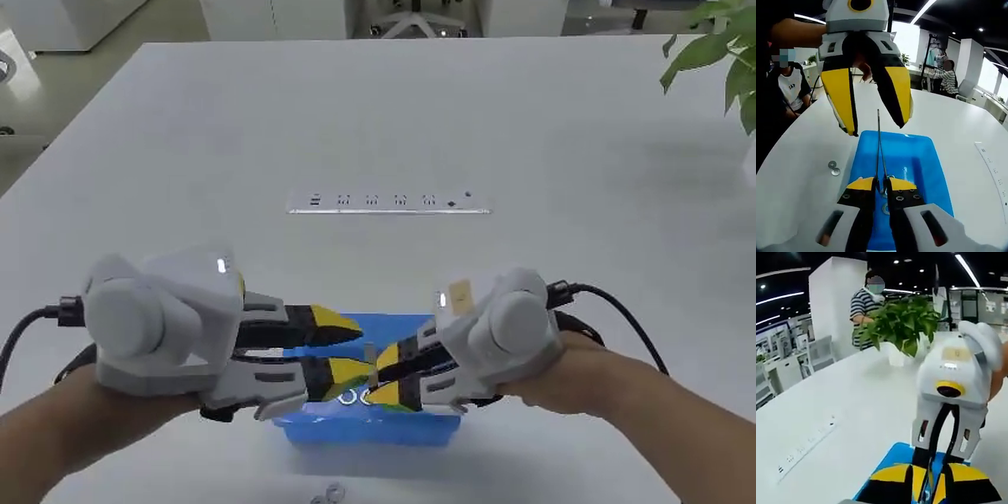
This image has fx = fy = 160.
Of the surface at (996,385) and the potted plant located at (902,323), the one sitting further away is the potted plant located at (902,323).
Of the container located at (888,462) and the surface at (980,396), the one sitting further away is the container located at (888,462).
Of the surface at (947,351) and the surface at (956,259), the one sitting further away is the surface at (956,259).
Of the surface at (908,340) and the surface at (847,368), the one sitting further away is the surface at (847,368).
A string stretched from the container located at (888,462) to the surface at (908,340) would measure 52 cm.
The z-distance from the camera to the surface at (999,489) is 15 cm.
